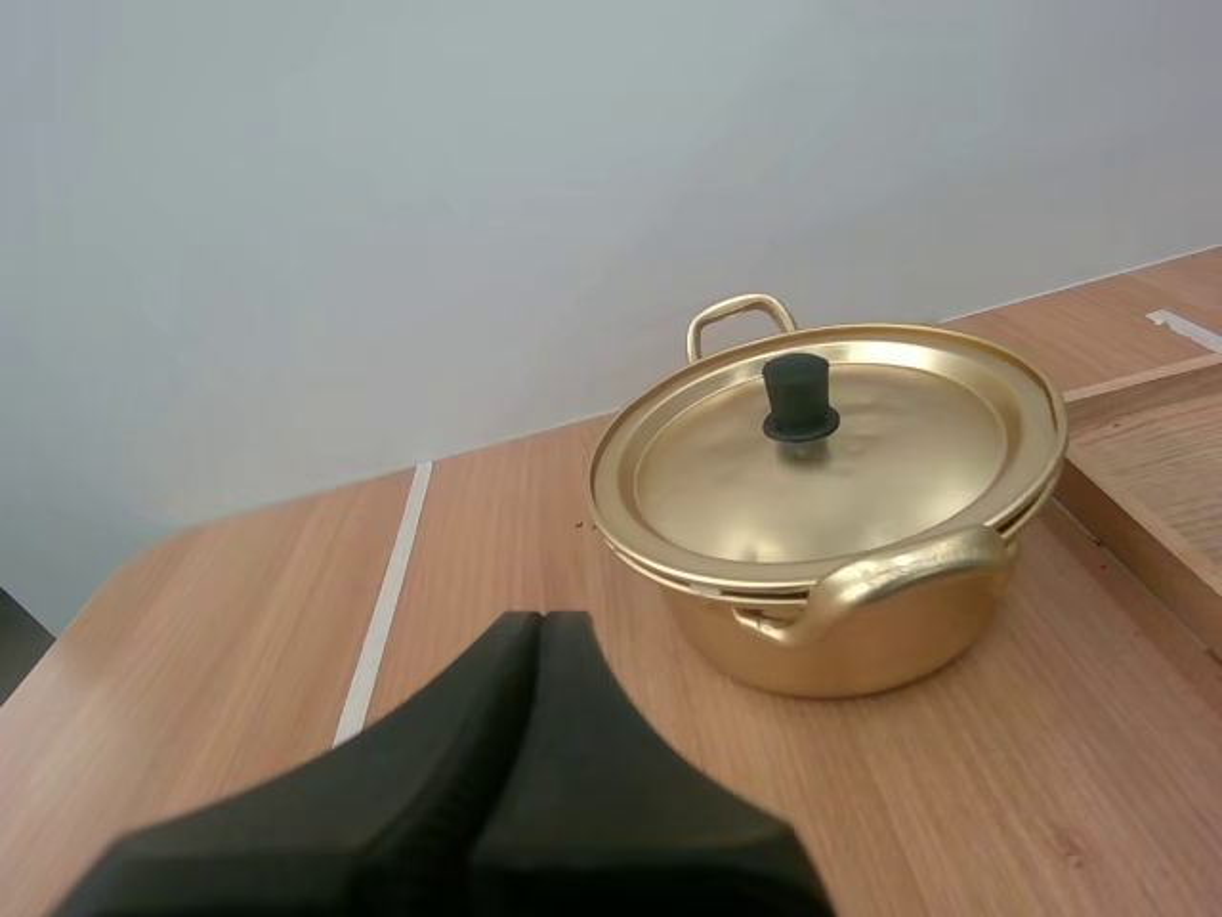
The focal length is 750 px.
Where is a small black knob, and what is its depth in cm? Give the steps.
Pixel: (799, 398)
Edge pixels: (799, 353), (802, 441)
Size in pixels = sqrt((802 - 799)^2 + (441 - 353)^2) = 88 px
Actual size ≈ 3.2 cm
Depth = focal length * actual size / size in pixels = 750 * 3.2 / 88 = 27.3 cm
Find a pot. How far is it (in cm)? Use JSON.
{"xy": [848, 614], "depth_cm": 19.1}
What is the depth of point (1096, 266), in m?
0.46
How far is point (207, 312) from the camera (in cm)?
43.8
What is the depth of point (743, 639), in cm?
24.3
